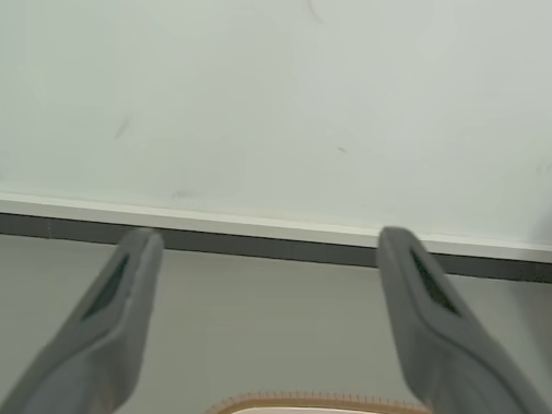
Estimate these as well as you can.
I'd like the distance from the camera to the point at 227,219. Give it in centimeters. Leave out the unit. 74.9
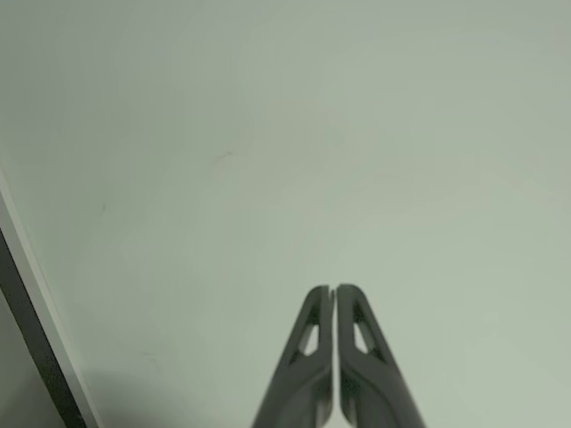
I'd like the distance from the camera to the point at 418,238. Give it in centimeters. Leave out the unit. 60.7
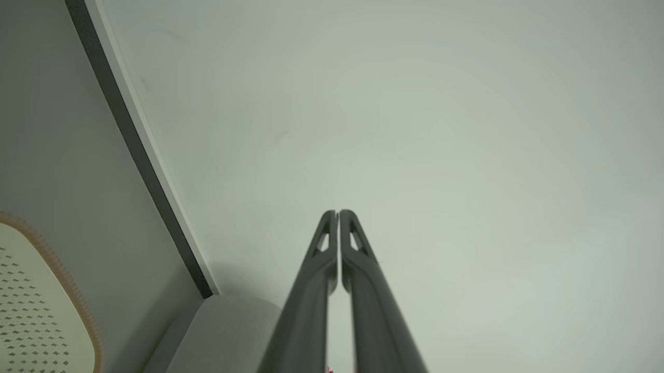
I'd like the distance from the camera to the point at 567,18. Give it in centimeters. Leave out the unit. 43.4
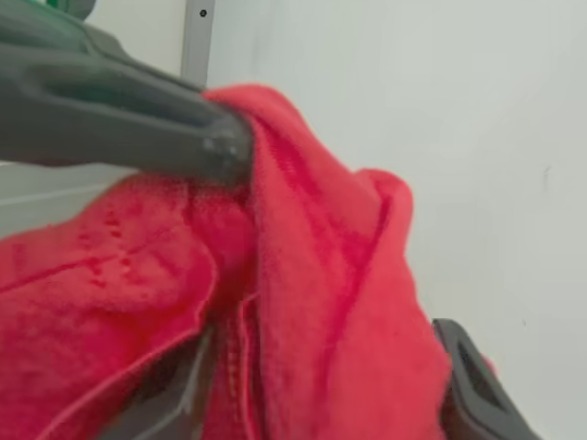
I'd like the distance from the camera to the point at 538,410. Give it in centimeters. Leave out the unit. 65.8
